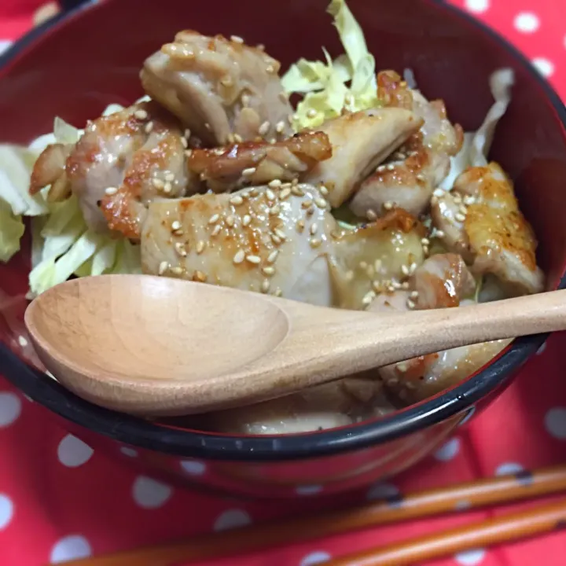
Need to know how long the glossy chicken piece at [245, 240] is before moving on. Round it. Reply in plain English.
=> About 2 in, I think.
